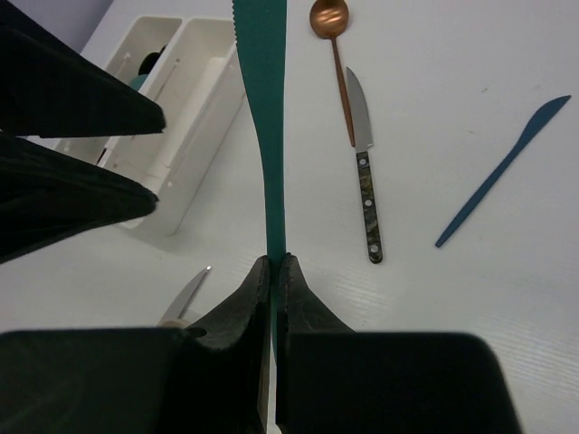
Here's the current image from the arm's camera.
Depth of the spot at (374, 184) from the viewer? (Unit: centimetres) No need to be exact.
35

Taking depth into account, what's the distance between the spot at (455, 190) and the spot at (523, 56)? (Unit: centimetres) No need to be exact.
16

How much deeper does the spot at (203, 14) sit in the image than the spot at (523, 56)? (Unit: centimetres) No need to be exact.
19

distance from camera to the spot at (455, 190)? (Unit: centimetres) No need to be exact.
33

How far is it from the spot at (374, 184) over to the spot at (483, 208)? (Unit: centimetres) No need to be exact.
10

